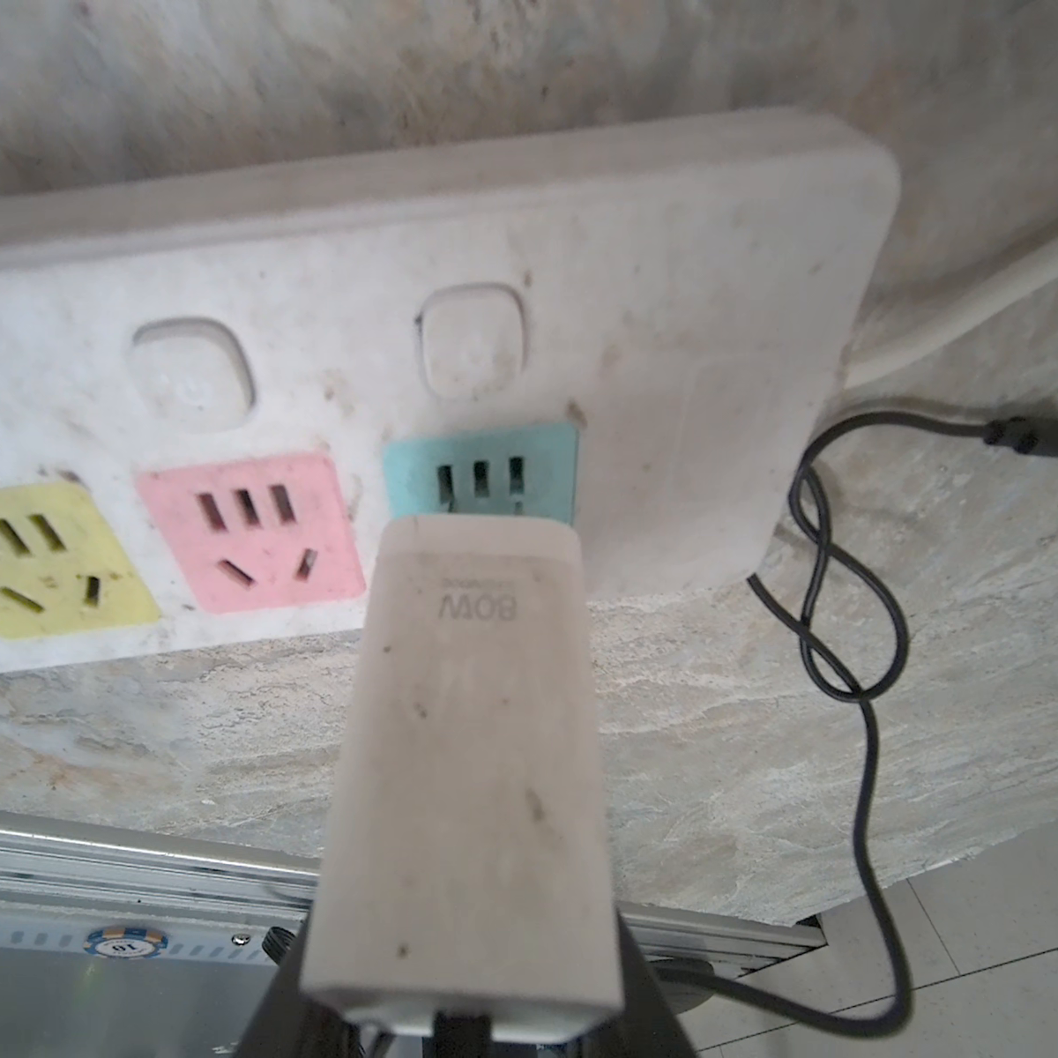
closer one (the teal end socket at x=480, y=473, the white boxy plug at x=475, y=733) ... The white boxy plug.
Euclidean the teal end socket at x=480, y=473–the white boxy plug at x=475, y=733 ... 5 cm.
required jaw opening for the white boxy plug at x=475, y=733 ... 3 cm.
